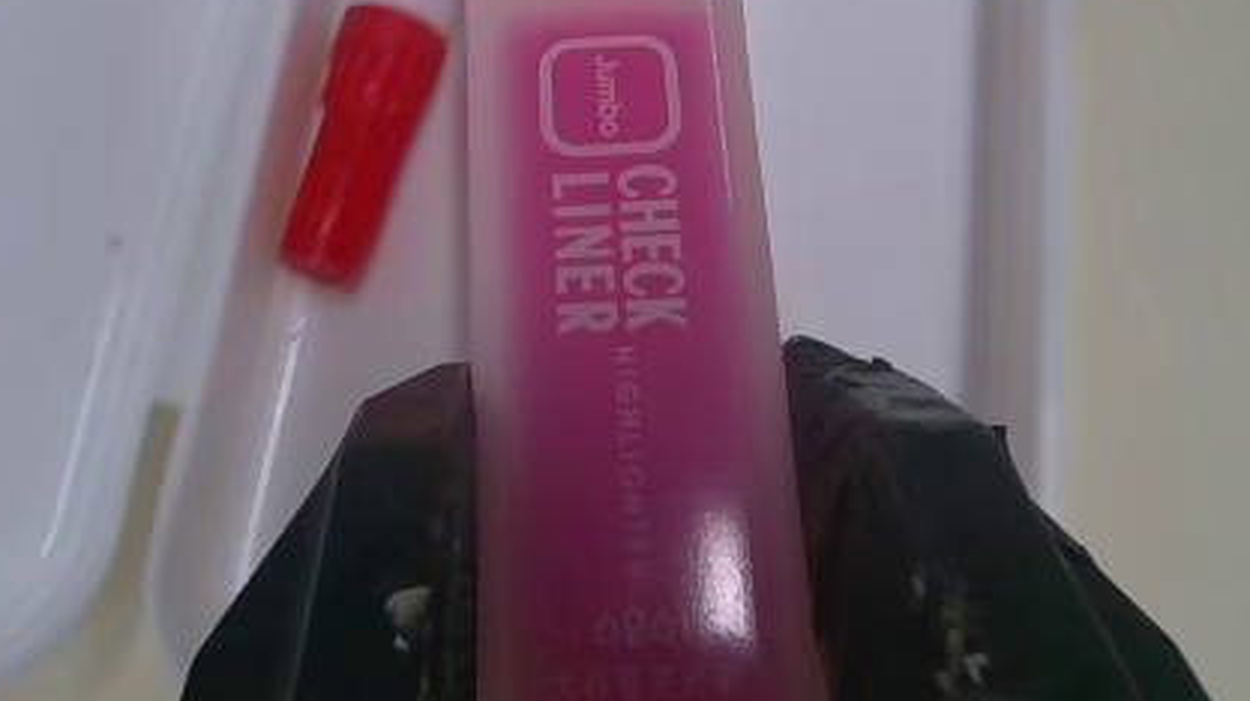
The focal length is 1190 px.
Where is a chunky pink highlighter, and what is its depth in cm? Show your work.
Position in the image: (630, 268)
Edges: (468, 295), (770, 288)
Apparent size = √((770 − 468)² + (295 − 288)²) = 302 px
Physical size ≈ 2.3 cm
Depth = focal length × physical size / apparent size = 1190 × 2.3 / 302 = 9.1 cm
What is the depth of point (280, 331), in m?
0.134
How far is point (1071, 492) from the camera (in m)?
0.120
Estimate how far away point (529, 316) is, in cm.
8.9
